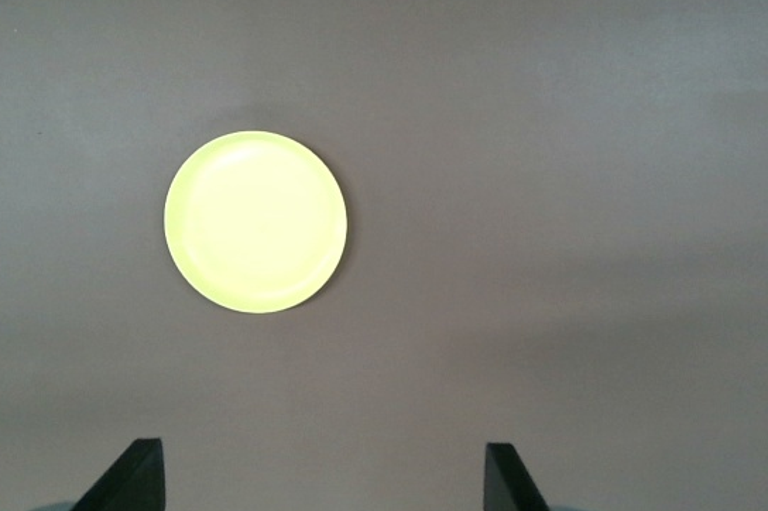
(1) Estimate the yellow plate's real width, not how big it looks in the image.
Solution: Close to 18.6cm.
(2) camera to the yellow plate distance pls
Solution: 56.4cm or so.
